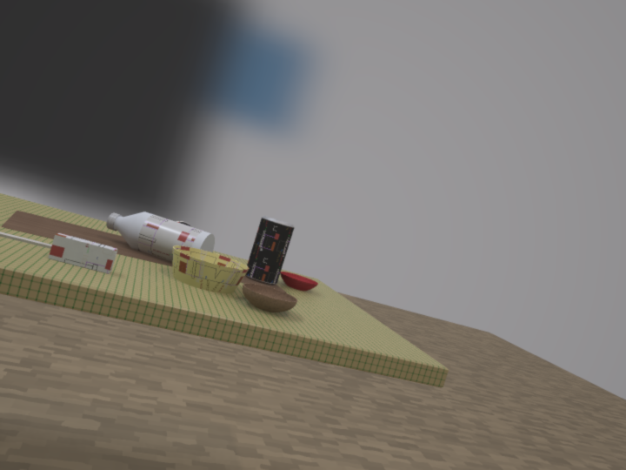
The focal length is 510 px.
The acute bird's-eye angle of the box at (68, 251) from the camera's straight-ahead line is 76°.
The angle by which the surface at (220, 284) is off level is 73°.
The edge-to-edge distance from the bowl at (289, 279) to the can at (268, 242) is 14 millimeters.
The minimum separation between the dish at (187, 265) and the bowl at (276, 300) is 16 millimeters.
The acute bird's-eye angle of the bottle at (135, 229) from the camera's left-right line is 9°.
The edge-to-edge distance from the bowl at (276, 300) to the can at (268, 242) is 171 millimeters.
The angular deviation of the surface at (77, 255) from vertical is 0°.
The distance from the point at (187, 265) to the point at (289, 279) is 303 millimeters.
